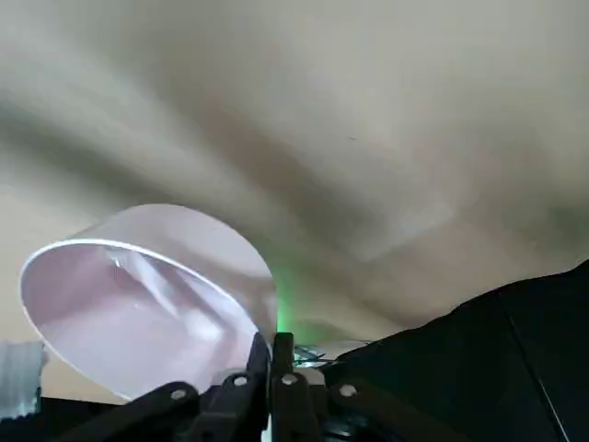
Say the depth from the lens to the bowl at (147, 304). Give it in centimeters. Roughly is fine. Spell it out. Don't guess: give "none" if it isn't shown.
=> twenty-one centimetres
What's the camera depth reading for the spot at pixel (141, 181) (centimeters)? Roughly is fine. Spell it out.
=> forty-four centimetres
